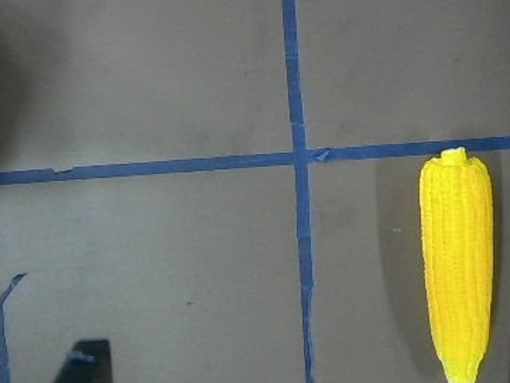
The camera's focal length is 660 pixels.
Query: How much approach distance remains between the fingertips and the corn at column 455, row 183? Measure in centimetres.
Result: ~30.1 centimetres
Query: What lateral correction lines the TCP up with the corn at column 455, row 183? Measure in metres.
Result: right 0.123 metres
